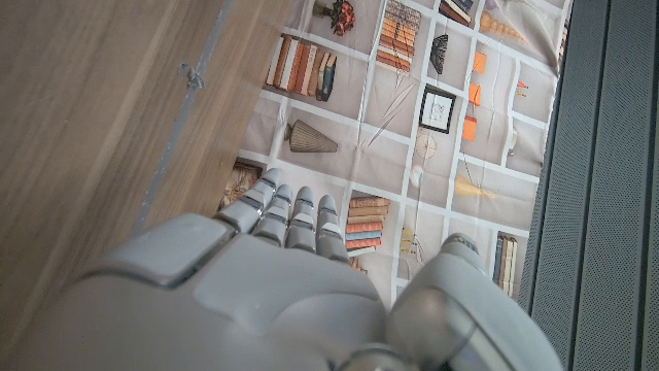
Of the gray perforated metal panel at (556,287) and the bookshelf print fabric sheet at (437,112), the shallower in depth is the bookshelf print fabric sheet.
